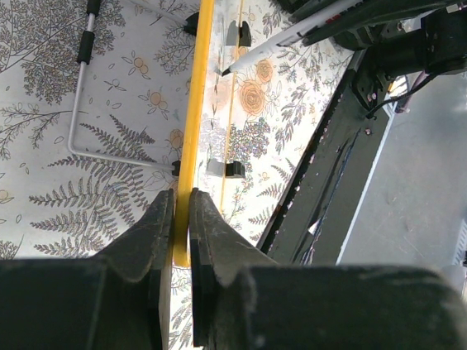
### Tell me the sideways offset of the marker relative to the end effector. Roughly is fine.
3 in right

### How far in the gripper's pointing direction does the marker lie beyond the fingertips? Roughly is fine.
roughly 4 in

